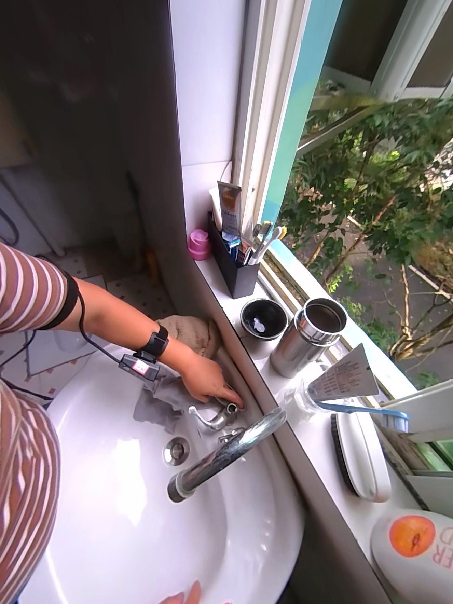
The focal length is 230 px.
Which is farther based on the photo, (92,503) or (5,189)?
(5,189)

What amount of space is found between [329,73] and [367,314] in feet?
6.862

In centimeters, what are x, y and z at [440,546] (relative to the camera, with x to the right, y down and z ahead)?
(21.2, 24.2, 22.5)

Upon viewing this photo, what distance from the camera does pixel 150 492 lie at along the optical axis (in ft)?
1.636

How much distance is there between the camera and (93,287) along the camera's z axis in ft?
1.242

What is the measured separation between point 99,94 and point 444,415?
1.425 meters

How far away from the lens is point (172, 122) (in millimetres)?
734

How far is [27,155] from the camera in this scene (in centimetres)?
100.8

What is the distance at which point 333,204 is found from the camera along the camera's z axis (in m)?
2.297

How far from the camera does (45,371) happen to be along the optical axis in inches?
42.63

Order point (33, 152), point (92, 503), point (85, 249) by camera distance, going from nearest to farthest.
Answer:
1. point (92, 503)
2. point (33, 152)
3. point (85, 249)

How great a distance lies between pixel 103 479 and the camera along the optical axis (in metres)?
0.491

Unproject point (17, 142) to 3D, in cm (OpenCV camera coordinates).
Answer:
(-88.0, -67.1, 95.6)

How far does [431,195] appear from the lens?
5.232ft

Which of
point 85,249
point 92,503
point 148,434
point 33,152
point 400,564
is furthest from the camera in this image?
point 85,249

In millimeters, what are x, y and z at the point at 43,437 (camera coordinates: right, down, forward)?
(-317, 235, 395)

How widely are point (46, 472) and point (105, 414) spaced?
18.8cm

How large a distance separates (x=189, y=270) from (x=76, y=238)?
28.05 inches

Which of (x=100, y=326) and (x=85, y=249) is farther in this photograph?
(x=85, y=249)

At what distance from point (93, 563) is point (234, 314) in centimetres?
50.5

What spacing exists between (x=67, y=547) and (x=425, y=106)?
91.82 inches

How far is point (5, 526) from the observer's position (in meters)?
0.257

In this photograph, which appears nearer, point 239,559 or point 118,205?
point 239,559
